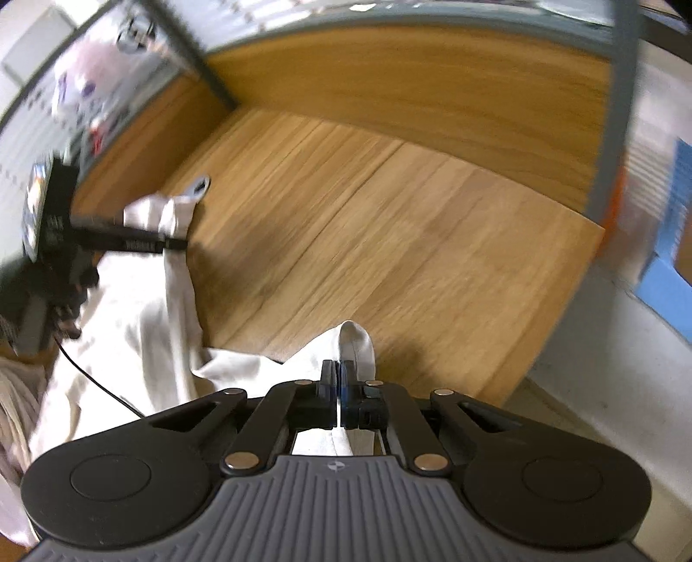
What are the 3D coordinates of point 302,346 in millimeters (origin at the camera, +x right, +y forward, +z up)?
(-23, 210, -37)

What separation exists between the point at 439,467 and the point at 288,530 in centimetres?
3.1

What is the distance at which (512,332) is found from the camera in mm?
159

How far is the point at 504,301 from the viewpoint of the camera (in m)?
0.169

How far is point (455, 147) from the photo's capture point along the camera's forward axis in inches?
9.40

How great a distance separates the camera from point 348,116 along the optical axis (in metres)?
0.317

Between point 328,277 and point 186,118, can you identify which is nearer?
point 328,277

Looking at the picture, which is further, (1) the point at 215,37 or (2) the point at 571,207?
(1) the point at 215,37

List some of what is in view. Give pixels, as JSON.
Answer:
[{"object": "thin black cable", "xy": [100, 386]}]

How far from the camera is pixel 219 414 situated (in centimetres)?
7.5

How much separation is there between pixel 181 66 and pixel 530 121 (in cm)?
53.6

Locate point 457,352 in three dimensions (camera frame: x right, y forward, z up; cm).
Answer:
(6.6, 16.7, -3.5)

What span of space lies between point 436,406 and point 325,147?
0.940 feet

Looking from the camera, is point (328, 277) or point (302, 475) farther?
point (328, 277)

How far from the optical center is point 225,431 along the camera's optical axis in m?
0.073

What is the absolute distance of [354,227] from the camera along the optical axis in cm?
24.1

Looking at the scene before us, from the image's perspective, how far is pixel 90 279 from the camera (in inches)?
9.69

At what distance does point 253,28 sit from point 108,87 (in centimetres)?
28.8
